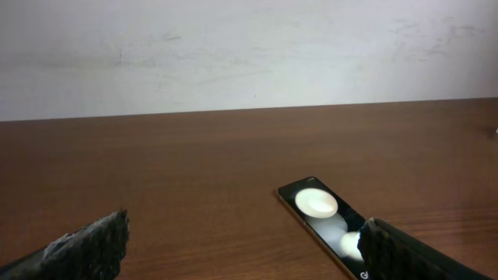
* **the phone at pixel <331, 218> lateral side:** right
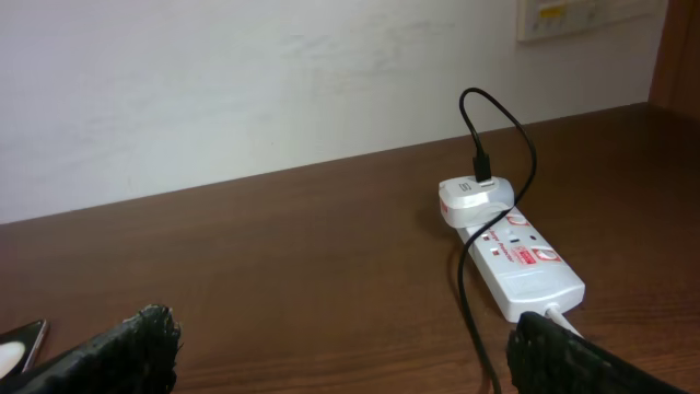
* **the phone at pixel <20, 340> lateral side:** left
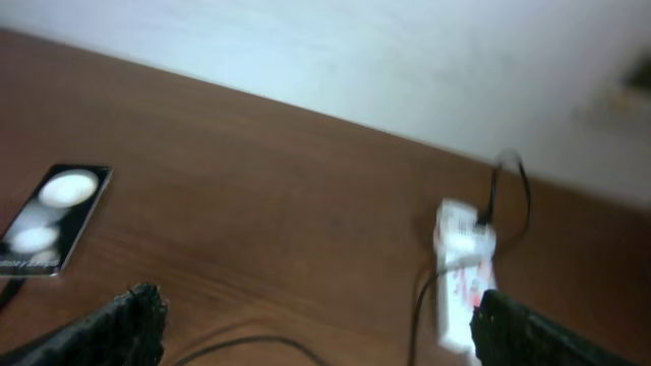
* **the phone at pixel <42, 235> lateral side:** left
